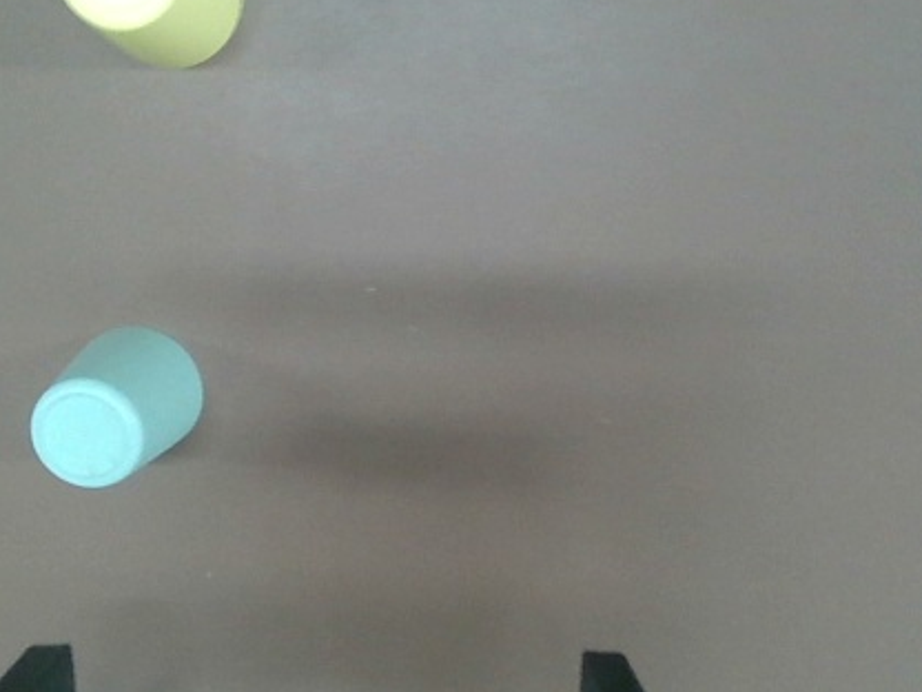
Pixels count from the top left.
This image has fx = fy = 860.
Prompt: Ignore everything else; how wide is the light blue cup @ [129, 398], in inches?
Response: 2.5 inches

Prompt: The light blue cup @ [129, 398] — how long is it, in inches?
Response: 3.9 inches

